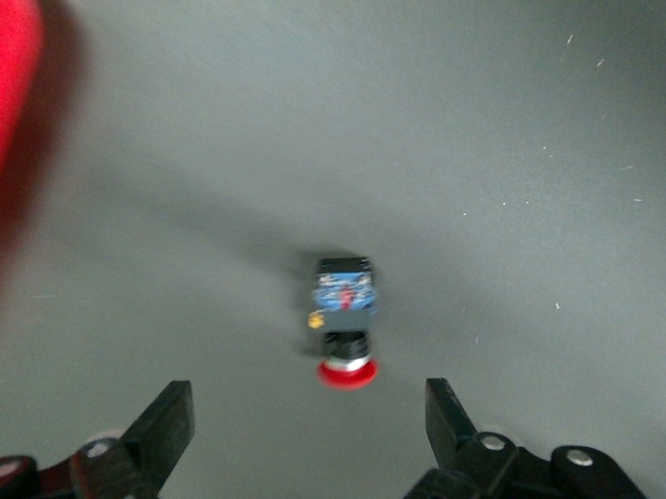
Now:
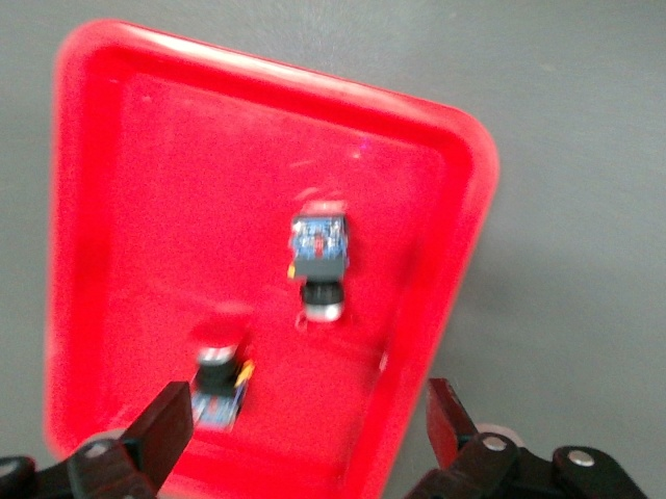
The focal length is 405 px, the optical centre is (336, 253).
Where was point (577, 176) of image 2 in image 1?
[168, 81]
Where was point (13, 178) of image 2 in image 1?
out of view
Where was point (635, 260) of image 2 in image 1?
[224, 195]
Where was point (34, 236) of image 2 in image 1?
out of view
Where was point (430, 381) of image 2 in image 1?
on the gripper
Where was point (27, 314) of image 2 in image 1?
out of view
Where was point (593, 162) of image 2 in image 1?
[185, 71]
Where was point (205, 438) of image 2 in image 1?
out of view
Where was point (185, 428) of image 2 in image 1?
on the gripper
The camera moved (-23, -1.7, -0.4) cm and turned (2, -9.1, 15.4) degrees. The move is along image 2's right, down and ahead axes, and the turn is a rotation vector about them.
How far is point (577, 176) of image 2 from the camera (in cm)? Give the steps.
Same point in image 1: (168, 81)
Lens distortion: small
With the camera's turn undone = (168, 81) rotated by (-2, 9.1, -15.4) degrees = (206, 145)
Disparity in x = 206 - 577 = -371 px
Pixels from centre = 206 - 336 = -130 px
Depth = (focal length * move right - pixels from centre * move ahead) / disparity = (405 * (-23) - (-130) * (-0.4)) / (-371) = (-9315 - 52) / (-371) = -9367 / (-371) = 25.2 cm
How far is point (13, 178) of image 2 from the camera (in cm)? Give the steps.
Same point in image 1: out of view, so can't triangulate
Depth ≈ 27.8 cm
